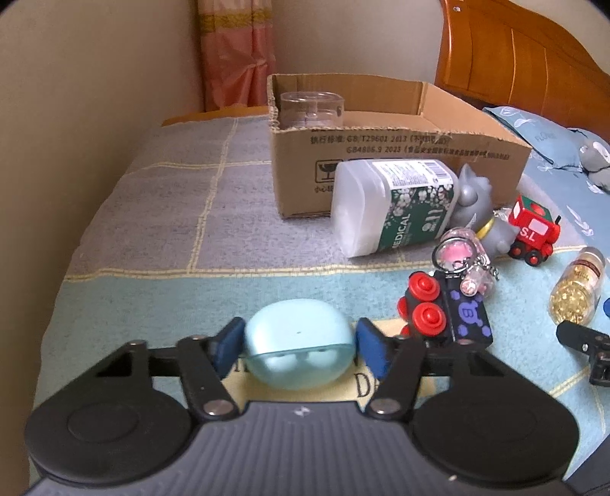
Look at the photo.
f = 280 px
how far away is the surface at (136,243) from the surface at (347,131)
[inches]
about 7.2 inches
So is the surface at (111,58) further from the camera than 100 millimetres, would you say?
yes
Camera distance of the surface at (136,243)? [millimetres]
about 206 millimetres
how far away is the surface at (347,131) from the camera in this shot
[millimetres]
about 175 millimetres
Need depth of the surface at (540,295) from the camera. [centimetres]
about 17.4 centimetres
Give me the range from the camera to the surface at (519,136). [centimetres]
about 76.9 centimetres
